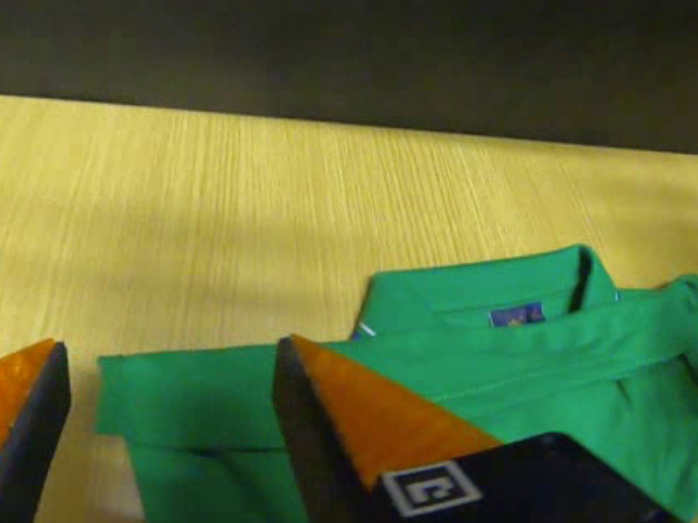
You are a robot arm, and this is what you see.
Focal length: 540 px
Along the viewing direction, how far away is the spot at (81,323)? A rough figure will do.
22 centimetres
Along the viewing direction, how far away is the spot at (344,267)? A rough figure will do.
29 centimetres
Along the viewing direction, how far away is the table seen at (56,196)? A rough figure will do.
25 centimetres
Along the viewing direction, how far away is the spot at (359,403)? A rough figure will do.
12 centimetres
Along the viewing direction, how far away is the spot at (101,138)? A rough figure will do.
28 centimetres
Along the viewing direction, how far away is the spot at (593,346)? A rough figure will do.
31 centimetres
